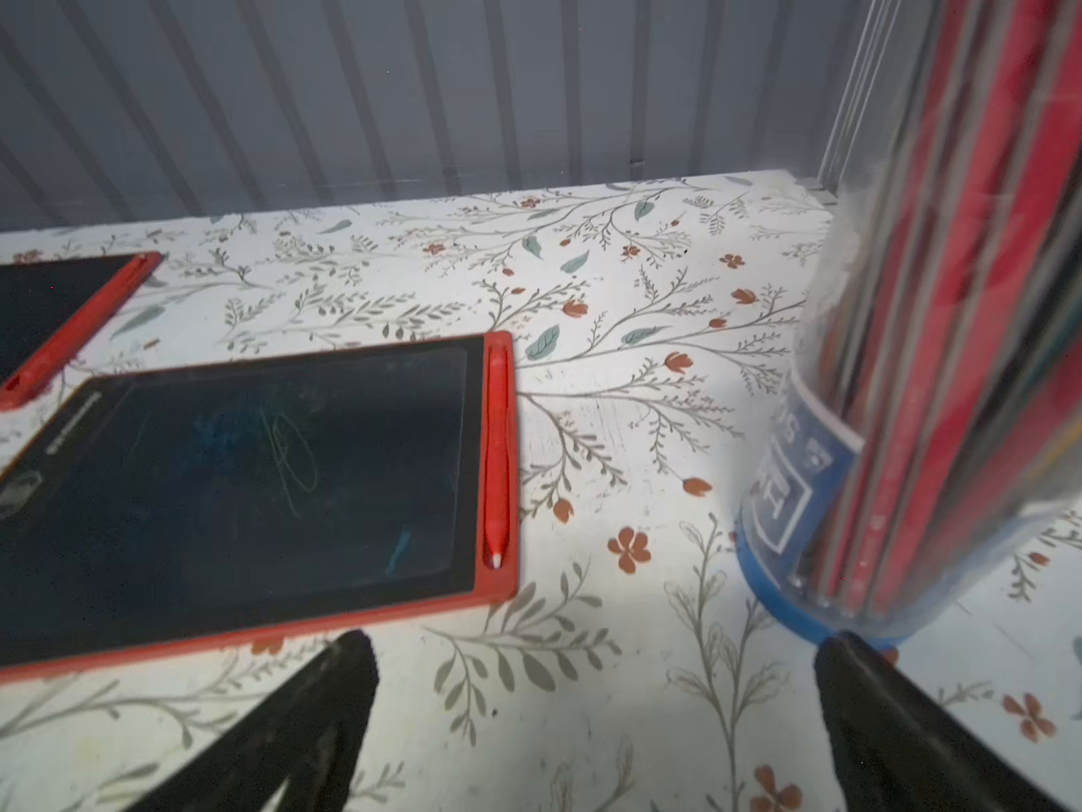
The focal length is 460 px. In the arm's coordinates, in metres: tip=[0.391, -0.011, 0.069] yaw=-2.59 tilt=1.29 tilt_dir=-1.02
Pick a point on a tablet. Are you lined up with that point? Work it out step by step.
Tablet: at (224, 503)
Where the gripper would land if lowered straight down: (604, 739)
Error right in the picture ≈ -0.155 m
Error up in the picture ≈ 0.072 m
Picture right, in the arm's axes = (cos(yaw), sin(yaw)) = (cos(-2.59), sin(-2.59)) = (-0.852, -0.524)
Picture up, in the arm's axes = (-sin(yaw), cos(yaw)) = (0.524, -0.852)
Move = error right · picture right + error up · picture up = -0.155 · (-0.852, -0.524) + 0.072 · (0.524, -0.852) = (0.170, 0.020) m
New position = tip + move = (0.391, -0.011) + (0.170, 0.020) = (0.561, 0.009) m
Distance to move = √(0.170² + 0.020²) = 0.171 m
Lined up (within 0.02 m)? 0.171 ≥ 0.02, so no
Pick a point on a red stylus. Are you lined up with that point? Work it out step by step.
Red stylus: at (495, 466)
Where the gripper would land if lowered straight down: (604, 739)
Error right in the picture ≈ -0.048 m
Error up in the picture ≈ 0.090 m
Picture right, in the arm's axes = (cos(yaw), sin(yaw)) = (cos(-2.59), sin(-2.59)) = (-0.852, -0.524)
Picture up, in the arm's axes = (-sin(yaw), cos(yaw)) = (0.524, -0.852)
Move = error right · picture right + error up · picture up = -0.048 · (-0.852, -0.524) + 0.090 · (0.524, -0.852) = (0.088, -0.052) m
New position = tip + move = (0.391, -0.011) + (0.088, -0.052) = (0.479, -0.063) m
Distance to move = √(0.088² + (-0.052)²) = 0.102 m
Lined up (within 0.02 m)? 0.102 ≥ 0.02, so no
